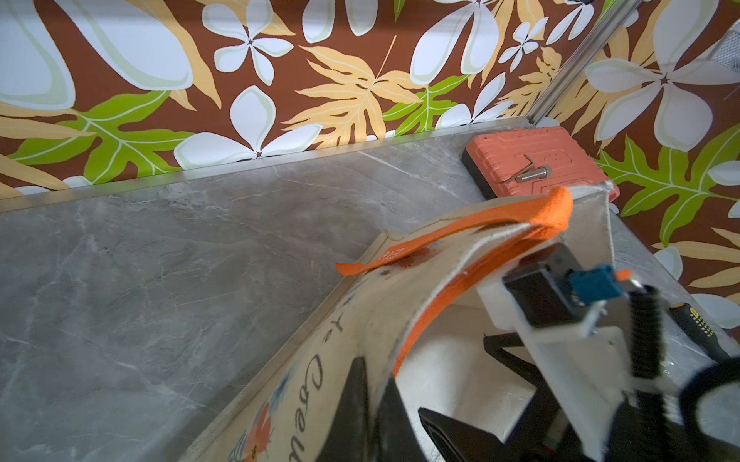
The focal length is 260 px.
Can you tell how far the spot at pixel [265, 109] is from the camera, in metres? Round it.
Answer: 0.39
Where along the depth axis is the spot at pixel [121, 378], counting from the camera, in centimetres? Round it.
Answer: 26
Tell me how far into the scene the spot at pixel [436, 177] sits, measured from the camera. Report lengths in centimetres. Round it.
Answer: 50
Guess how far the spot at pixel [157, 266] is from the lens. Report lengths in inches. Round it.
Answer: 12
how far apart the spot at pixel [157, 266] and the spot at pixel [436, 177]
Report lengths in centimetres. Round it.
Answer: 45
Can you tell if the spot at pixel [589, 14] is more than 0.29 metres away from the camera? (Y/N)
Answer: Y.
